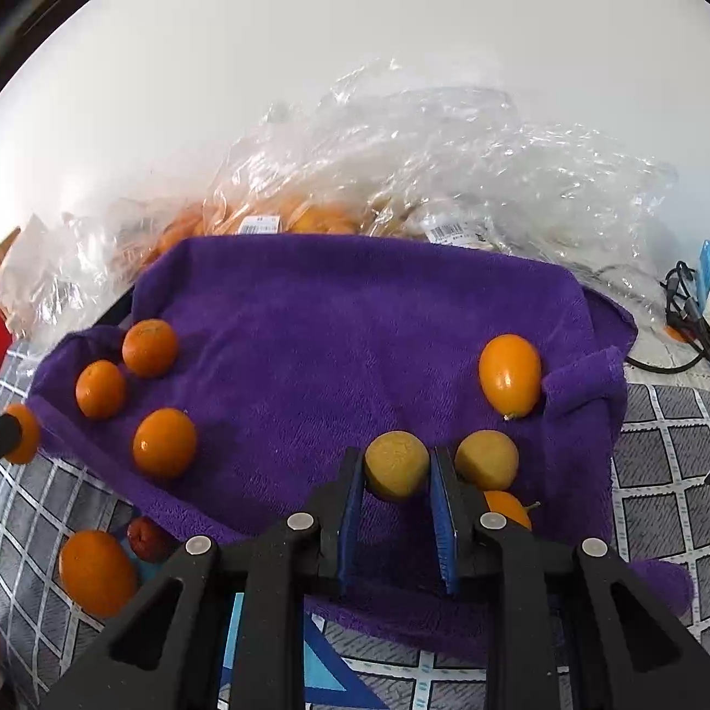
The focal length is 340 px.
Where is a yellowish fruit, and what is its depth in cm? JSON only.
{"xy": [396, 464], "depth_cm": 10.9}
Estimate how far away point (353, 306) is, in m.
0.220
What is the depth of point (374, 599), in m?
0.081
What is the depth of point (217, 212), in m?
0.287
